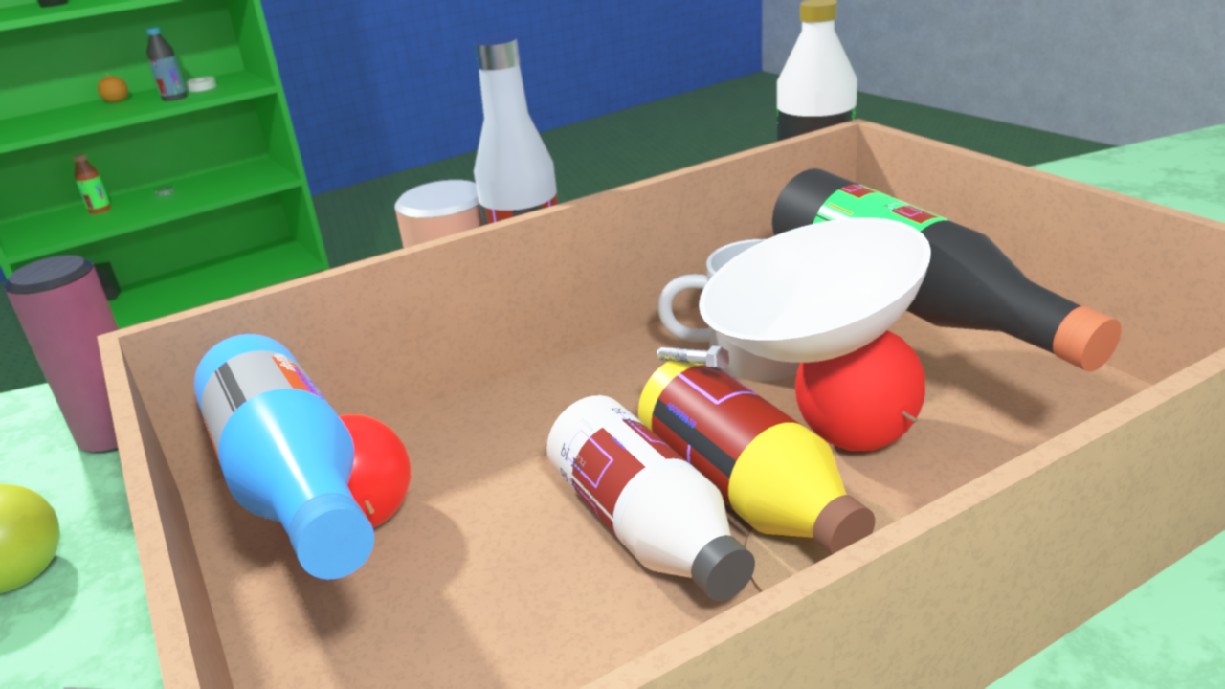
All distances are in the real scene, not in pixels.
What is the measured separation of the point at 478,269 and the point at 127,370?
0.755 feet

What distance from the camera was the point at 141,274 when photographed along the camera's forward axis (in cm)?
254.5

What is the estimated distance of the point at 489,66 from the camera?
652mm

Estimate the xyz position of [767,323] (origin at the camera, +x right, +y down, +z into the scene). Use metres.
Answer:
(0.095, -0.013, 0.567)

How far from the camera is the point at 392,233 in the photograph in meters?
3.391

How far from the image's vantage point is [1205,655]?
1.414 feet

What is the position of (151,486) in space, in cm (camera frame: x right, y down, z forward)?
(-20.5, 6.3, 41.3)

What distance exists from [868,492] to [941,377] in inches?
5.59

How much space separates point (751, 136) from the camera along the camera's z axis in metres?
4.026

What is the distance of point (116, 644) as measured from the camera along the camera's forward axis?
49.7 centimetres

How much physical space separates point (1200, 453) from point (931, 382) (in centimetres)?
20.9

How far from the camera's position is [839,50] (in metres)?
0.780

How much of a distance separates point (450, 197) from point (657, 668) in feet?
1.675

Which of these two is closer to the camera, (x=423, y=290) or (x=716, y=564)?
(x=716, y=564)

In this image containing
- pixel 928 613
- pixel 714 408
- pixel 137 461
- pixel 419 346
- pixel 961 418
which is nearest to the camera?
pixel 928 613

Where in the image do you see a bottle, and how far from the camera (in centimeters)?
(649, 496), 47.9 centimeters

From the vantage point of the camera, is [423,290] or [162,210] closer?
[423,290]

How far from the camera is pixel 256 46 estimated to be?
2324mm
